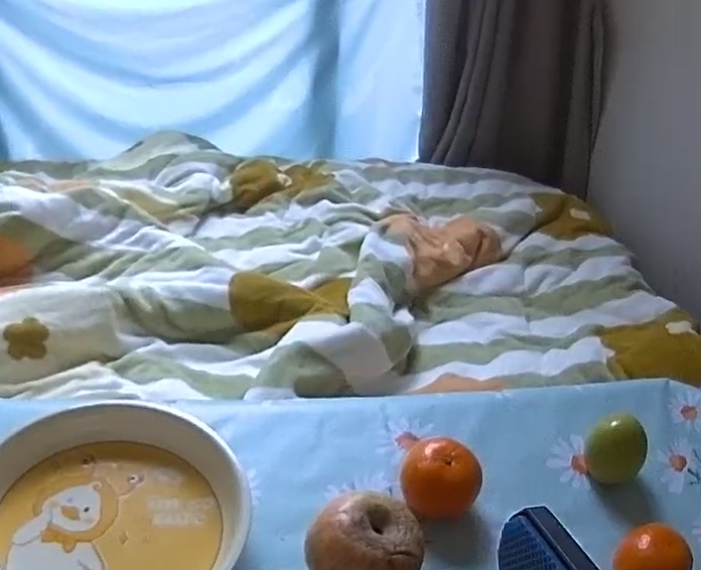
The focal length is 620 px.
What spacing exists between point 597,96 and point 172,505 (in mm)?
1428

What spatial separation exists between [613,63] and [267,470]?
1.349 meters

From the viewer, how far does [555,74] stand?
1.499 metres

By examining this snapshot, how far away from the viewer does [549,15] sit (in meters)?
1.421

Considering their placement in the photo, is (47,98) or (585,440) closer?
(585,440)

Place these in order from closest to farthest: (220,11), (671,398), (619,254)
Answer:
(671,398) < (619,254) < (220,11)

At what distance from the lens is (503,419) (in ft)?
1.669

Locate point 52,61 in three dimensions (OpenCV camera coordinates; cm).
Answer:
(-74.9, -60.1, 141.7)

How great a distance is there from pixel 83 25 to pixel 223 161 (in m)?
0.557

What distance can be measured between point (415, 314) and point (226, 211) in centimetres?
46.8

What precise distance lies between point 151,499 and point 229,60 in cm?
135.6

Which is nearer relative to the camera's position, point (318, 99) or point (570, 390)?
point (570, 390)

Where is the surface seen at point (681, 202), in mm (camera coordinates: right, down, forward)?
(702, -179, 1170)

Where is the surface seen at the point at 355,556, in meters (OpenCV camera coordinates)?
(0.006, 0.148, 0.319)

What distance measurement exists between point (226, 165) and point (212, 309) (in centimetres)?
55.4

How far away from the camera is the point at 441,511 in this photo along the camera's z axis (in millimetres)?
396

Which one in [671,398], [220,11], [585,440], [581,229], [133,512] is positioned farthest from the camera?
[220,11]

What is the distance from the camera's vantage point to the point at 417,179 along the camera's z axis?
1.400 metres

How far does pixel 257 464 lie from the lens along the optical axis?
0.444 meters

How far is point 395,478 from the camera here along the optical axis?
44.4 centimetres

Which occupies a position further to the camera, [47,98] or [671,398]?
[47,98]

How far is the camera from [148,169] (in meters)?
1.275

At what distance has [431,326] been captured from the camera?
37.81 inches
